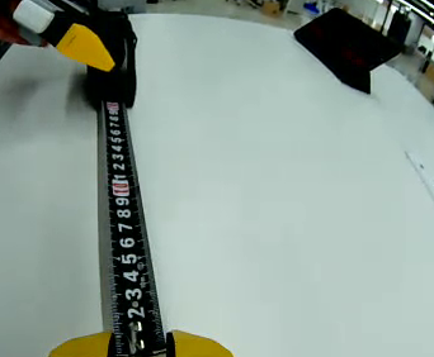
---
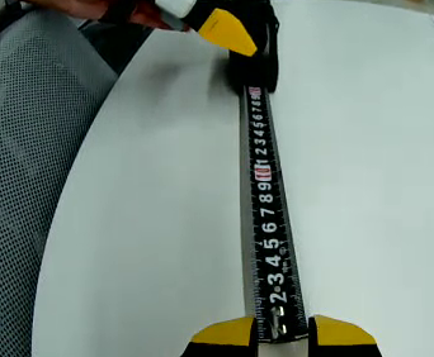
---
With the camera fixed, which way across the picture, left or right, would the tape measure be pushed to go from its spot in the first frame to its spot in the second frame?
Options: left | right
right
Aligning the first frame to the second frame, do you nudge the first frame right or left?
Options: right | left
right
